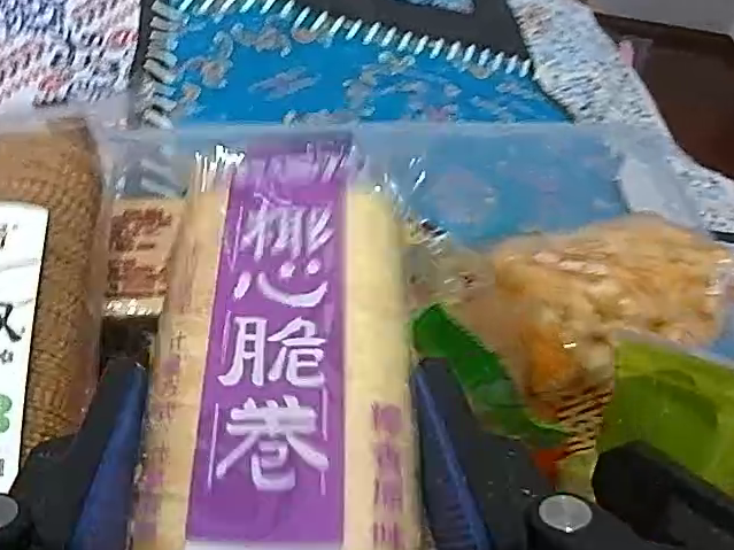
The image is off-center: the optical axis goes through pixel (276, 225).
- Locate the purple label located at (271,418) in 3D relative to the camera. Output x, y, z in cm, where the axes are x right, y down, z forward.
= [-0.2, 3.2, 9.8]
